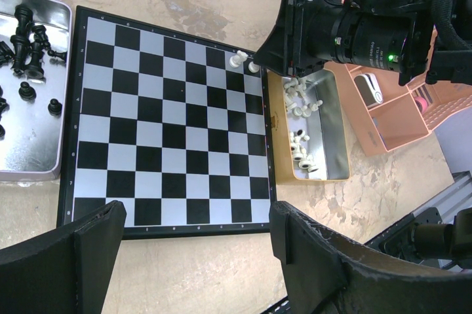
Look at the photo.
Along the approach axis only, how far from the fingertips to the metal tray at (19, 157) in centimeters? Approx. 12.0 centimetres.
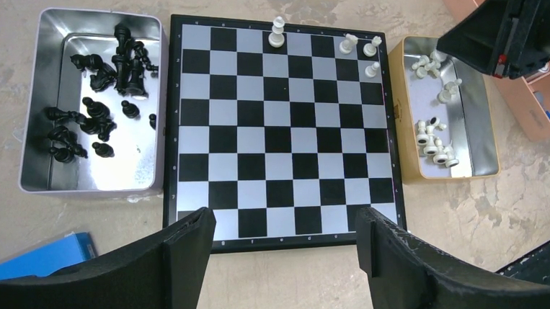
Along the approach axis only, how far from the fingertips to the cream-white pawn at (369, 49) in centimeters? Approx. 30.8 centimetres.
